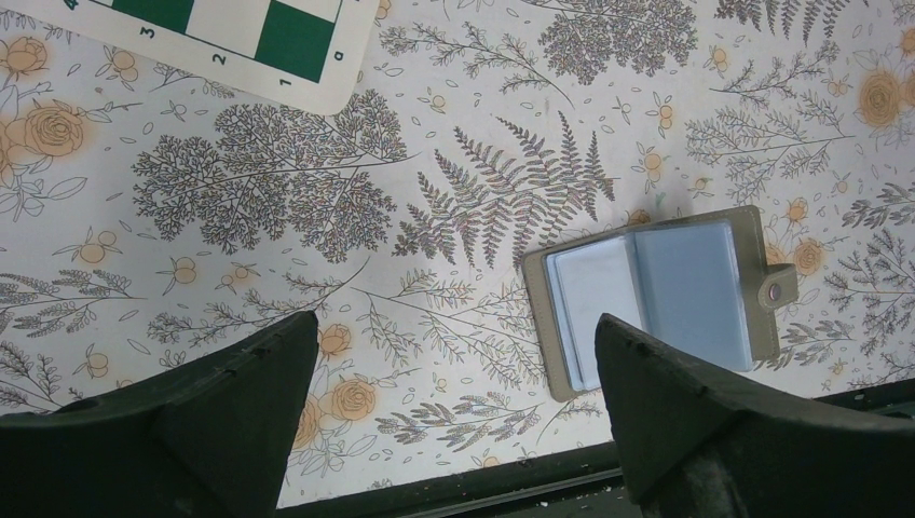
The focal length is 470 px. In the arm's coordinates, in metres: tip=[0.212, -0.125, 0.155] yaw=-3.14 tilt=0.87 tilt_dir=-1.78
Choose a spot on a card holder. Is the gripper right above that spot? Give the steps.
Card holder: at (658, 253)
Spot straight below the gripper: (401, 286)
Offset right in the image ≈ 0.164 m
Offset up in the image ≈ 0.021 m
Image right, in the arm's axes = (cos(yaw), sin(yaw)) = (cos(-3.14), sin(-3.14)) = (-1.000, -0.002)
Image up, in the arm's axes = (-sin(yaw), cos(yaw)) = (0.002, -1.000)
Move = offset right · image right + offset up · image up = 0.164 · (-1.000, -0.002) + 0.021 · (0.002, -1.000) = (-0.164, -0.021) m
New position = tip + move = (0.212, -0.125) + (-0.164, -0.021) = (0.048, -0.146) m
Distance to move = √((-0.164)² + (-0.021)²) = 0.165 m
Lined up (within 0.02 m)? 0.165 ≥ 0.02, so no
